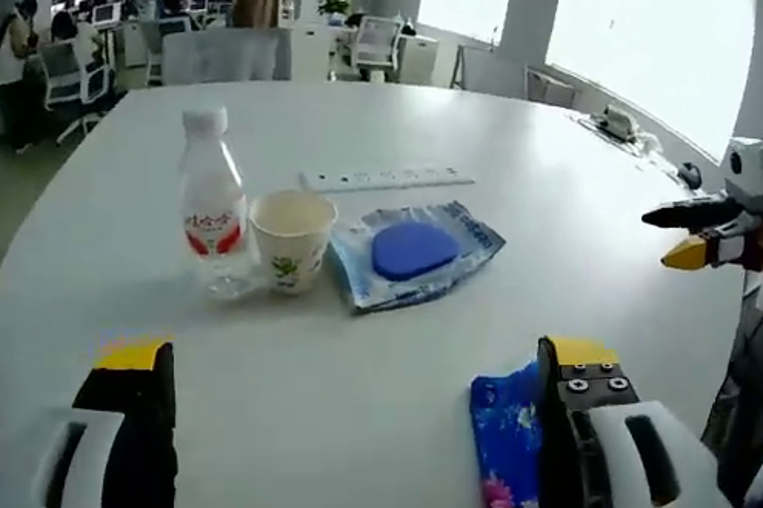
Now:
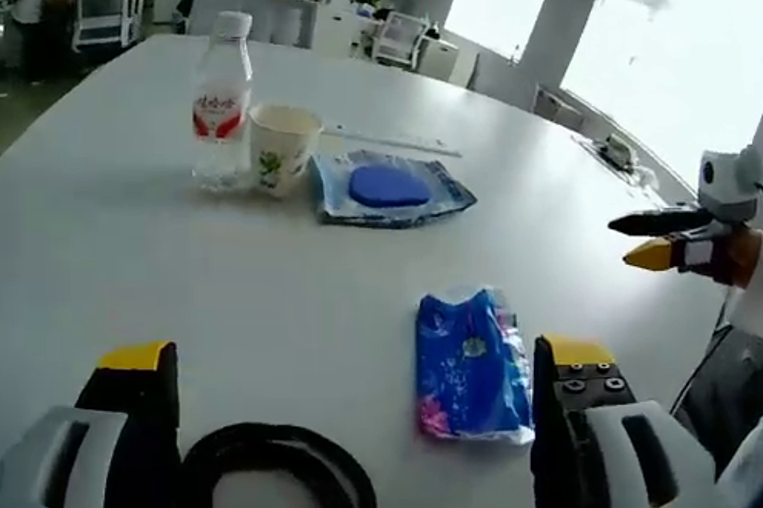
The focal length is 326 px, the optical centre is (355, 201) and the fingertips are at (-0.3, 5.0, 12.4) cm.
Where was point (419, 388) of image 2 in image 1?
[482, 470]
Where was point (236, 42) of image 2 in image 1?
[213, 139]
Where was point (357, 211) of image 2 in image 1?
[389, 293]
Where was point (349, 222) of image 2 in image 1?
[382, 308]
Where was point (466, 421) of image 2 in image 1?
[530, 490]
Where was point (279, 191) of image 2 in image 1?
[299, 287]
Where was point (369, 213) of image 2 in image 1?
[401, 291]
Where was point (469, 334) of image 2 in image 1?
[523, 404]
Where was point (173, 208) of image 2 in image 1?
[189, 325]
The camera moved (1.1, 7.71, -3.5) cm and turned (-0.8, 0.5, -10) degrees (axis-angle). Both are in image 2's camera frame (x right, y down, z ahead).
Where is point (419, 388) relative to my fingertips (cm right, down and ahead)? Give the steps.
Same point in image 1: (482, 470)
Lens distortion: too large to triangulate
Depth by eye ~ 20.4 cm
Right of the camera ~ 4.6 cm
Down from the camera ~ 13.5 cm
Offset = (right, down, depth) - fingertips = (4.6, 13.5, 20.4) - (-0.3, 5.0, 12.4) = (4.9, 8.5, 8.0) cm
Would closing now pinch that exact spot? no
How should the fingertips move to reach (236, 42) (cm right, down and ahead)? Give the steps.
Same point in image 1: (213, 139)
Lens distortion: too large to triangulate
Depth by eye ~ 24.4 cm
Right of the camera ~ -10.3 cm
Down from the camera ~ -13.7 cm
Offset = (right, down, depth) - fingertips = (-10.3, -13.7, 24.4) - (-0.3, 5.0, 12.4) = (-10.0, -18.7, 12.0) cm
Would closing now pinch that exact spot? no
